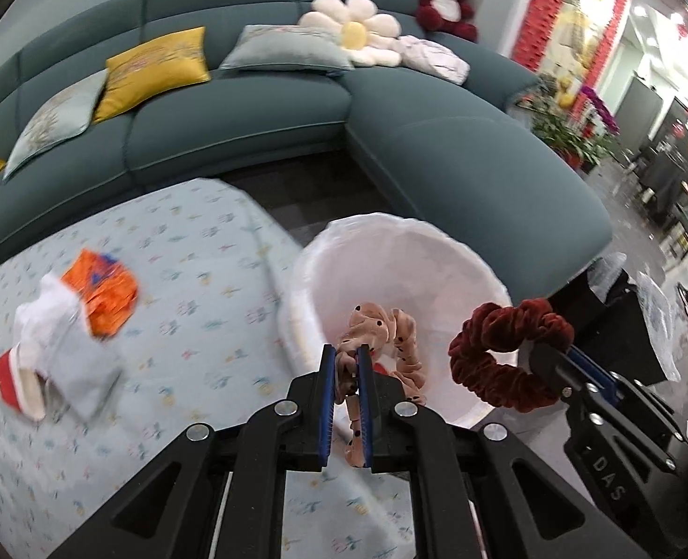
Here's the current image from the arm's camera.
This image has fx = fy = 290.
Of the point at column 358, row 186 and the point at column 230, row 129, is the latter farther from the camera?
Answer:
no
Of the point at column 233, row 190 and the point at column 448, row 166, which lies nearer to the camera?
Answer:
point at column 233, row 190
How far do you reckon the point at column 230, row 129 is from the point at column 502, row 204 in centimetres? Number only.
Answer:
71.2
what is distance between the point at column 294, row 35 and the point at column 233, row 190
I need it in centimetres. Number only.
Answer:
76.0
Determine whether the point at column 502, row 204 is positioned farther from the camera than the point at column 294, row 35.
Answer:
no
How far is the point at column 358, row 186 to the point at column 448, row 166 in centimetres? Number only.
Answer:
58.7
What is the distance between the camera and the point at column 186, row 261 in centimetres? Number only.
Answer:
30.4
